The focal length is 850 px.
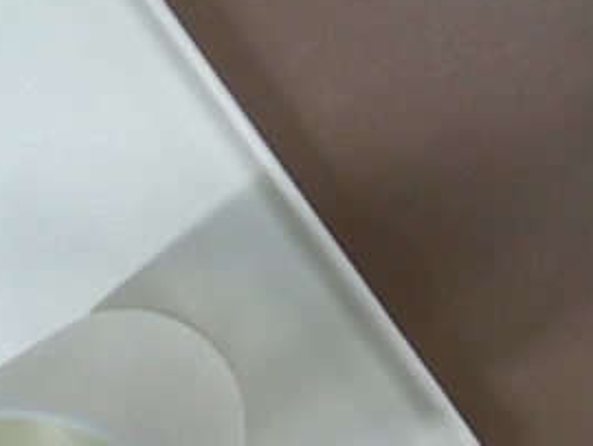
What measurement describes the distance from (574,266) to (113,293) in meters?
0.118

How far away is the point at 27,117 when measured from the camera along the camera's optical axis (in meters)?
0.216

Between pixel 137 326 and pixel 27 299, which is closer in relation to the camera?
pixel 137 326

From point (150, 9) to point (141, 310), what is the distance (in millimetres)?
76

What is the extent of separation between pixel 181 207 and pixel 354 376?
0.062 m

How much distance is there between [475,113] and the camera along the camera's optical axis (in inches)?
8.18

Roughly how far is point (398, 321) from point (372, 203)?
3.2 centimetres

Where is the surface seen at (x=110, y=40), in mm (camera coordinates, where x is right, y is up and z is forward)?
(-46, 45, 210)

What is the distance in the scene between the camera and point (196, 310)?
0.221 m

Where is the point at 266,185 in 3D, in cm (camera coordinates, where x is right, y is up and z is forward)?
(-0.7, 0.9, 21.3)

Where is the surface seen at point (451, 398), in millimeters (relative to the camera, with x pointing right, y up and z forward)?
(40, -46, 221)

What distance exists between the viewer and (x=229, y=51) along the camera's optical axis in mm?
211

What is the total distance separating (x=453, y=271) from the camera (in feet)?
0.706

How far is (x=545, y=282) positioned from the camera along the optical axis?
213 millimetres

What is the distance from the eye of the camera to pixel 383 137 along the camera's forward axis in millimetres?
211

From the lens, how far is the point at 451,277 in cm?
21.6

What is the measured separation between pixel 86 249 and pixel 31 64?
0.048m

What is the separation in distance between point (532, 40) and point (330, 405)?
0.341 ft

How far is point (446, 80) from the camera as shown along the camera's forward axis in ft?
0.679
